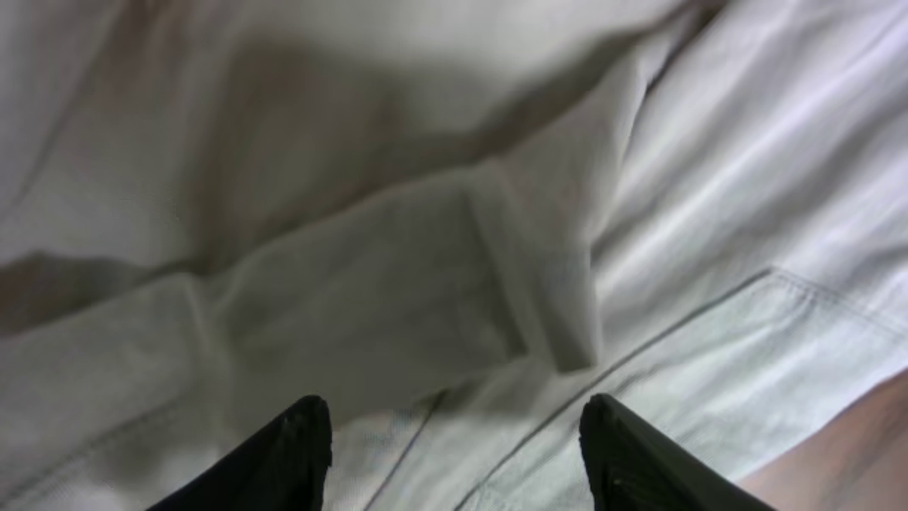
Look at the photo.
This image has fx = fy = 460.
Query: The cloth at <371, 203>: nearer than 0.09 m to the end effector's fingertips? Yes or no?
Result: yes
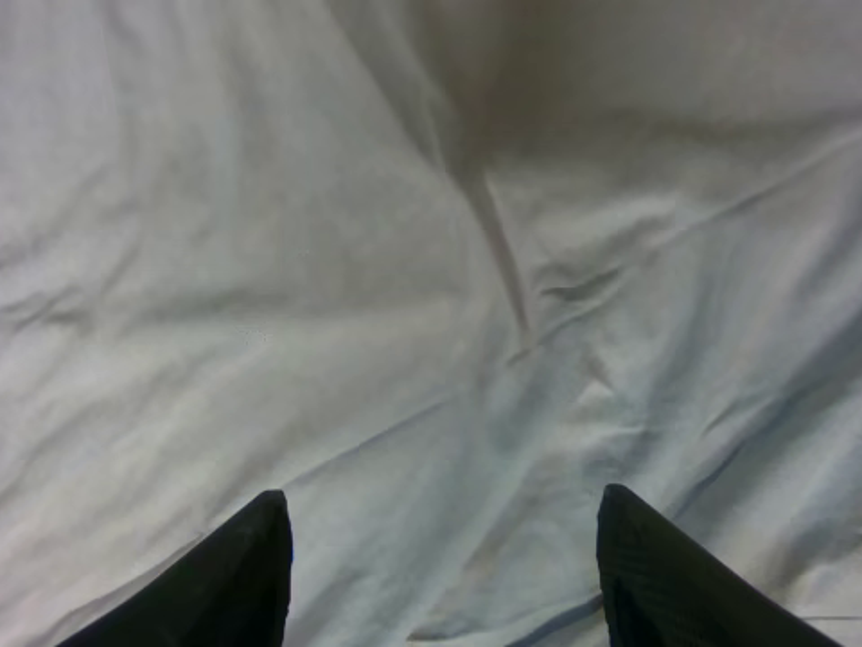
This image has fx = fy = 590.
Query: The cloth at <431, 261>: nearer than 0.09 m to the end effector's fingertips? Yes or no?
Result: no
